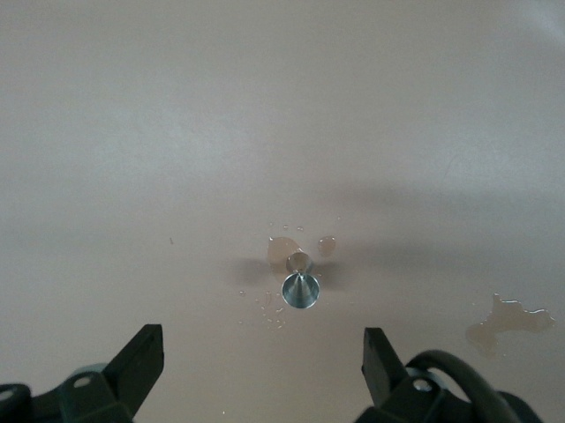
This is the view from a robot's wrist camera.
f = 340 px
point <169, 233> depth estimate (inches): 21
3D dist point <243, 316> to point <127, 363> (inches): 18
farther from viewpoint point <127, 363> vs point <51, 48>: point <51, 48>
point <4, 307> distance from lens (inches): 22
point <190, 96> camera range (inches): 20
spatial distance point <51, 48> to point <4, 307> (inches): 17
point <243, 316> camera depth (inches): 22
